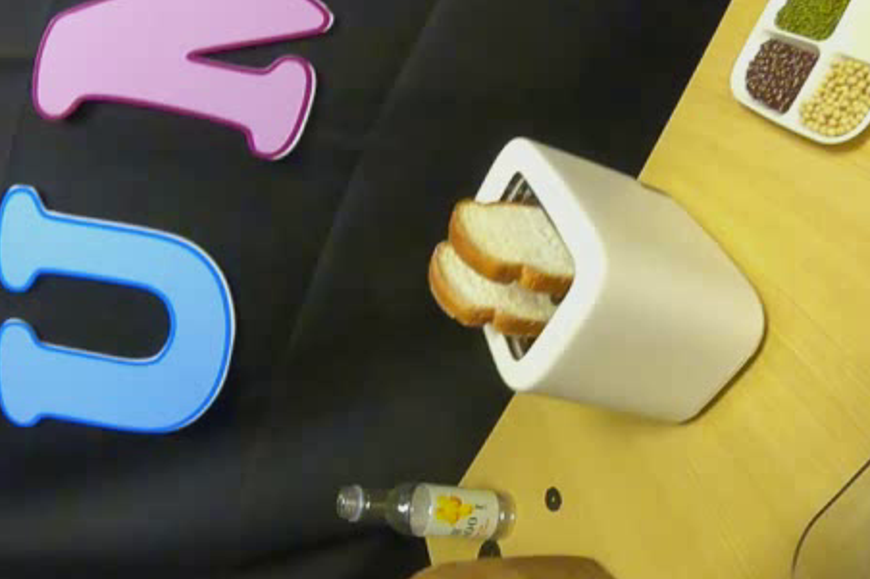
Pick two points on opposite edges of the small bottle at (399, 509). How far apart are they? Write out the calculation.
Physical span ≈ 19.2 cm
Opposite edges: (337, 507), (514, 513)
Apparent span = sqrt((514 - 337)^2 + (513 - 507)^2) = 177 px
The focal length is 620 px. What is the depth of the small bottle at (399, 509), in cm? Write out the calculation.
Distance from the camera = focal length * physical span / apparent span = 620 * 19.2 / 177 = 67.3 cm
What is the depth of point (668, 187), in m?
0.51
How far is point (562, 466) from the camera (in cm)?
61.2
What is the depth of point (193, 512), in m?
0.82
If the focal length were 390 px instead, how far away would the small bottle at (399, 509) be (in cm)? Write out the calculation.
Distance from the camera = focal length * physical span / apparent span = 390 * 19.2 / 177 = 42.3 cm
